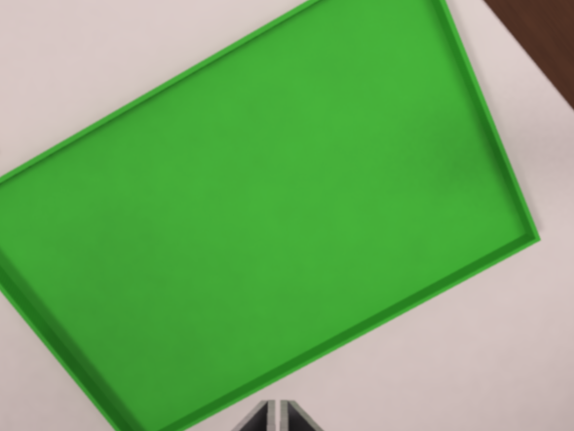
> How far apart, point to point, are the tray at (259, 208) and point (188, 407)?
around 140 millimeters
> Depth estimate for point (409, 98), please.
around 255 millimeters
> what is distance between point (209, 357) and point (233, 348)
around 16 millimeters
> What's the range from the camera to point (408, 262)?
around 282 millimeters
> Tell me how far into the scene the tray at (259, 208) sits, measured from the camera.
around 264 millimeters
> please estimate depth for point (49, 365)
around 283 millimeters
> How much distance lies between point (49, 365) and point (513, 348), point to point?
around 300 millimeters
